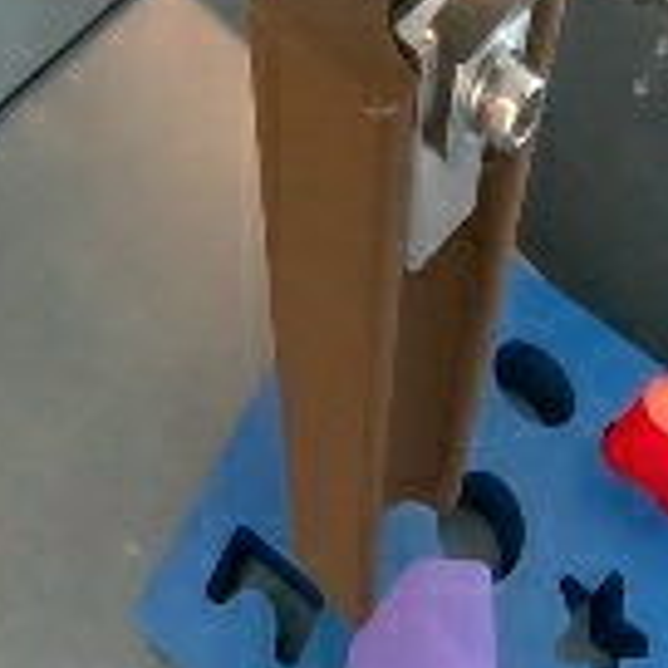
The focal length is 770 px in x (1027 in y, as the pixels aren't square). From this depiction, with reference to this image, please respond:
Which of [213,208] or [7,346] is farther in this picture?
[213,208]

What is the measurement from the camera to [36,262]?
1.548 feet

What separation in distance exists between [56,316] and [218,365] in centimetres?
10.1

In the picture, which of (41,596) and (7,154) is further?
(7,154)

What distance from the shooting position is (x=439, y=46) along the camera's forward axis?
111mm

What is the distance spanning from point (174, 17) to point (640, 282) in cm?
33.8

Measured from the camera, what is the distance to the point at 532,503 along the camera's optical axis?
1.255 feet

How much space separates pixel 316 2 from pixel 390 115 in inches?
0.75

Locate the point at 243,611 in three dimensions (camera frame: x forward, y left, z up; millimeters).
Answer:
(361, 42, -97)

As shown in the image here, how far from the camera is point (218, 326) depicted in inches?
18.19

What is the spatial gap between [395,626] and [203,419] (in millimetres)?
208

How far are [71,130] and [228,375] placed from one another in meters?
0.17

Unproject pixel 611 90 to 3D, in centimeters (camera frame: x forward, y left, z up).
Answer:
(40.3, -14.8, 9.7)

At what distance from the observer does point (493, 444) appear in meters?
0.39

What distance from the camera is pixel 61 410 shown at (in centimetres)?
44.2

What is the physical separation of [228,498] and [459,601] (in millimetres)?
146

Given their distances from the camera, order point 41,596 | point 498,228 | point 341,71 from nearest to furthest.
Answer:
1. point 341,71
2. point 498,228
3. point 41,596

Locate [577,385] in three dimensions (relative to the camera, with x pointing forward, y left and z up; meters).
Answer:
(0.403, -0.128, -0.020)

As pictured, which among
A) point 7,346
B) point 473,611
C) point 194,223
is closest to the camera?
point 473,611

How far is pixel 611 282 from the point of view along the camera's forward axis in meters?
0.46

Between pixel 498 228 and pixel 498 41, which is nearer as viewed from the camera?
pixel 498 41

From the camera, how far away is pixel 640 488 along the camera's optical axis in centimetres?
38.6

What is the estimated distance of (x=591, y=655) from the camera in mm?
397
